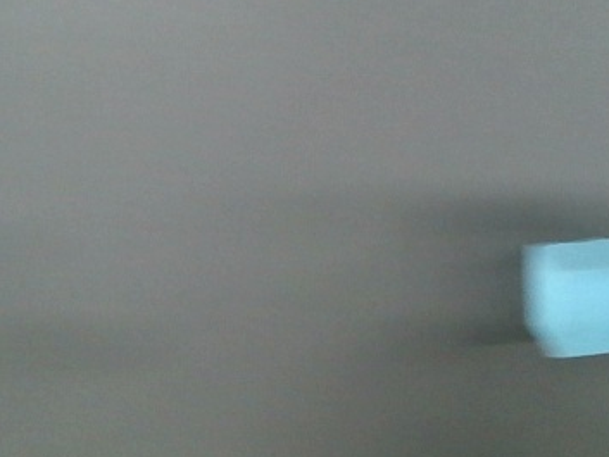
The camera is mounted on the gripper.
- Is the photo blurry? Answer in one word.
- Yes
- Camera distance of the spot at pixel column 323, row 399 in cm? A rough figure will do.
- Around 52 centimetres.
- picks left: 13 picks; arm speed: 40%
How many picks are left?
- 13 picks
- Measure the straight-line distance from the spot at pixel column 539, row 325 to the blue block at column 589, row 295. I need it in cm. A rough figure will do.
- Around 7 centimetres.
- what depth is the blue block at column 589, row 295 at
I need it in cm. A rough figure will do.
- Around 43 centimetres.
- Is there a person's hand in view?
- No, there is no hand in the photo.
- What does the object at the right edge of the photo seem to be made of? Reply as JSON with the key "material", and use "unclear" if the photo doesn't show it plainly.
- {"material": "unclear"}
